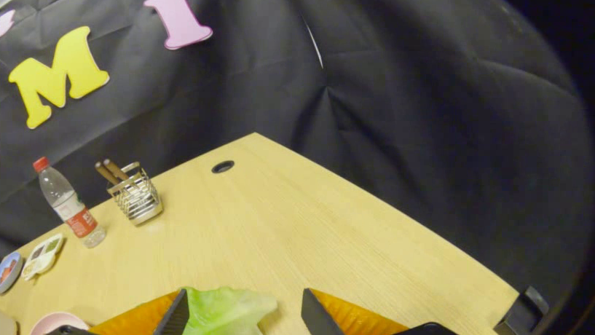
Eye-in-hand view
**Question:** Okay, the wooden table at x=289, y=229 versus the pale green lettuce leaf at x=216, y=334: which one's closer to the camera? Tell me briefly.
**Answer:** The pale green lettuce leaf, it seems.

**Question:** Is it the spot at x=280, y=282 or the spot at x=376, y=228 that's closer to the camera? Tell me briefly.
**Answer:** the spot at x=280, y=282

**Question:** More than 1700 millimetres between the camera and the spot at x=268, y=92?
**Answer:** no

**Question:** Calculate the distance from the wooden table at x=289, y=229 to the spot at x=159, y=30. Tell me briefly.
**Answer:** Approximately 805 millimetres.

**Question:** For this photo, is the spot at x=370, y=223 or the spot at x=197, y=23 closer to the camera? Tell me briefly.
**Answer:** It's the spot at x=370, y=223.

